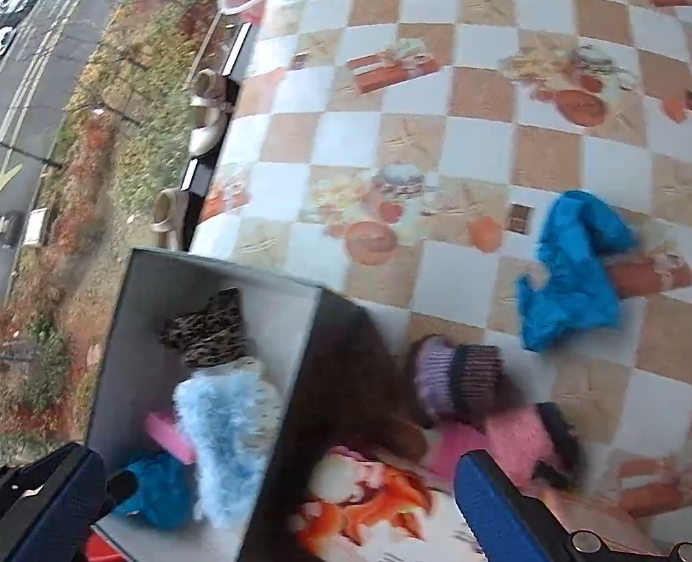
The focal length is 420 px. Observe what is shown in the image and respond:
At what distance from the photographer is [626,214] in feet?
0.981

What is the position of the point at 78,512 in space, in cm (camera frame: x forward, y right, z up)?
(7.2, -6.1, -5.3)

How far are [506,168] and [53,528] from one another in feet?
1.254

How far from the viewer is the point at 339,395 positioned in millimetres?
357

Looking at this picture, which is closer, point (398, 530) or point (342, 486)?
point (398, 530)

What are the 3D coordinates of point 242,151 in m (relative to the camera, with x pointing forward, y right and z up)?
(0.462, -0.114, 0.151)

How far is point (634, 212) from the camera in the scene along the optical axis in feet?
0.973

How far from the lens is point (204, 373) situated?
0.339 m

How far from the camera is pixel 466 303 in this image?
33.8 cm

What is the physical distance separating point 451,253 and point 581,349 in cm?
13.5

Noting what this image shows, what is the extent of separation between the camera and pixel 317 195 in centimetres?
41.4

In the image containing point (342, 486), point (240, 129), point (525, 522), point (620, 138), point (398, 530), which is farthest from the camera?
point (240, 129)

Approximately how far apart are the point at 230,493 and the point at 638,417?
0.333 meters

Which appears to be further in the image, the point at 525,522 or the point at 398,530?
the point at 398,530

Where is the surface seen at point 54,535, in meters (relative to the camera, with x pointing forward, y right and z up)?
(0.060, -0.059, -0.052)

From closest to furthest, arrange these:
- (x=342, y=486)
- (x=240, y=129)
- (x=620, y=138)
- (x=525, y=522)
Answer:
(x=525, y=522) → (x=342, y=486) → (x=620, y=138) → (x=240, y=129)

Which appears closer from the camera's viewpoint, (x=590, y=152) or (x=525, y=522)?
(x=525, y=522)

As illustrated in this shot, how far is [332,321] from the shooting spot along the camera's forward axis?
1.023ft

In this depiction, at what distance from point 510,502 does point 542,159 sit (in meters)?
0.330

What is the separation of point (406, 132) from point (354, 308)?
0.179m

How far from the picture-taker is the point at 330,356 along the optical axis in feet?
1.050

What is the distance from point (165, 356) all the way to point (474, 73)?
44.0 cm

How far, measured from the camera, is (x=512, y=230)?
336 mm
